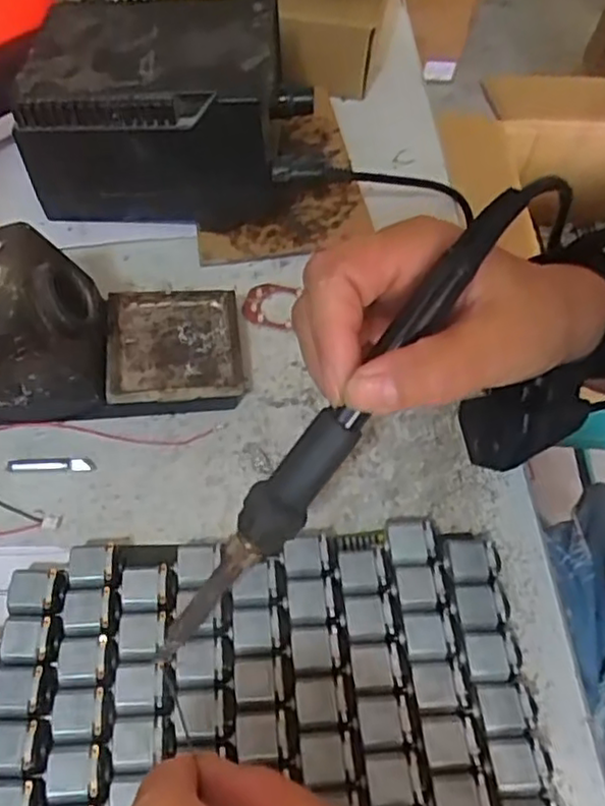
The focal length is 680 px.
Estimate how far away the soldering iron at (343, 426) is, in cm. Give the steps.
Edge pixels: (572, 191), (159, 648)
Real size parallel to the image plane ≈ 21.6 cm
Size in the image = sqrt((572 - 159)^2 + (648 - 191)^2) = 616 px
Distance from the camera = focal length * real size / size in the image = 680 * 21.6 / 616 = 23.8 cm
